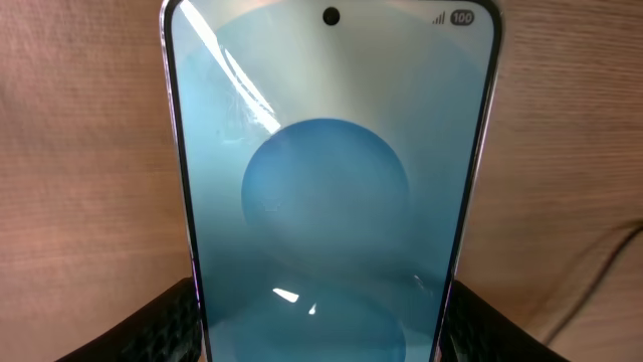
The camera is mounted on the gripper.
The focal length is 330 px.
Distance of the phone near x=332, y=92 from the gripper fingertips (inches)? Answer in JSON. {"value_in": 2.3}
